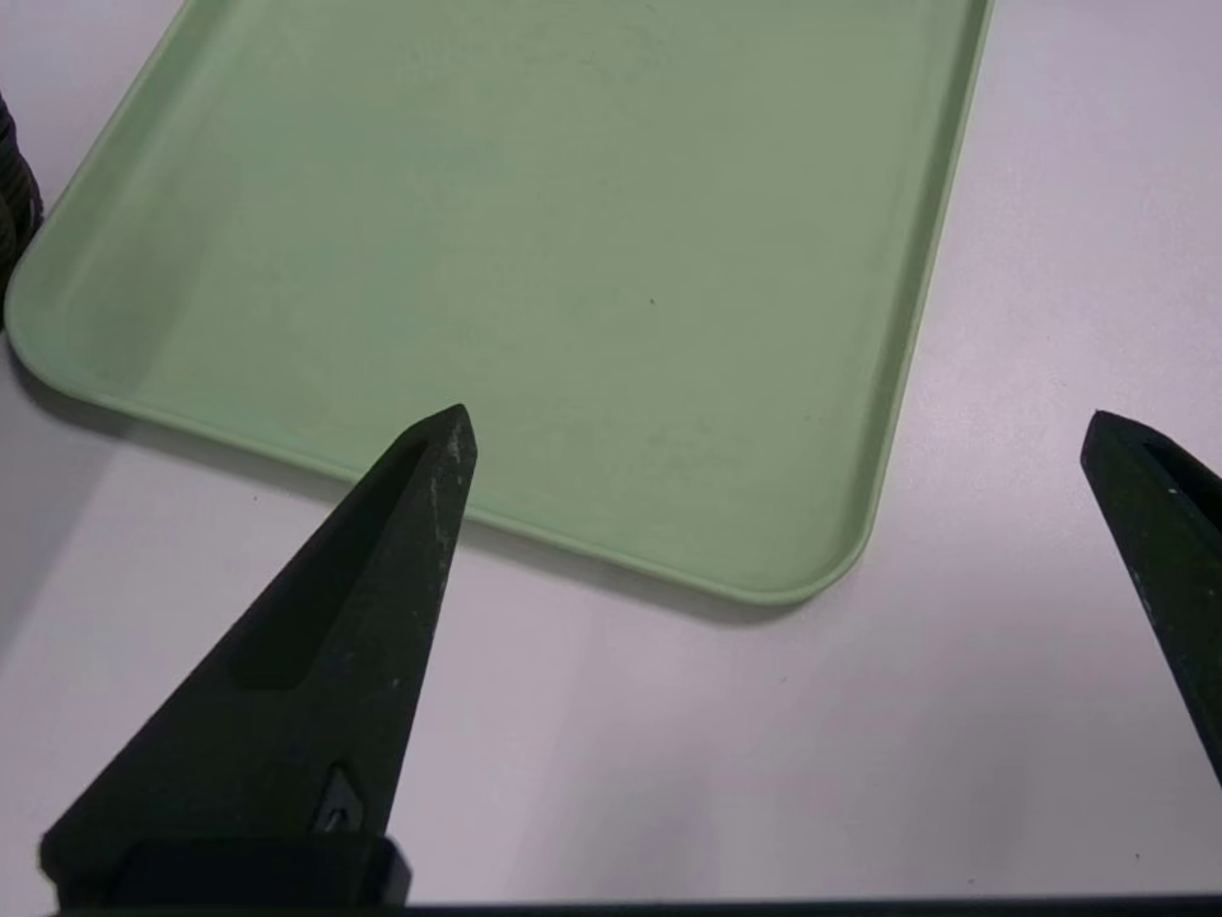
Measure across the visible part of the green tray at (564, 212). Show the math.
Actual size ≈ 27.4 cm
Edges: (107, 127), (917, 313)
Apparent size = √((917 - 107)² + (313 - 127)²) = 831 px
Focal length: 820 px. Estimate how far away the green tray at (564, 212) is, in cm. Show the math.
Depth = focal length × actual size / apparent size = 820 × 27.4 / 831 = 27.0 cm
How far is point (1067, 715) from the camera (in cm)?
24.9
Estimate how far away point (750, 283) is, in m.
0.28
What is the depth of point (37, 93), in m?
0.28
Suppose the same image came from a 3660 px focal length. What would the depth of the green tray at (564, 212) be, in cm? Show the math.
Depth = focal length × actual size / apparent size = 3660 × 27.4 / 831 = 120.7 cm
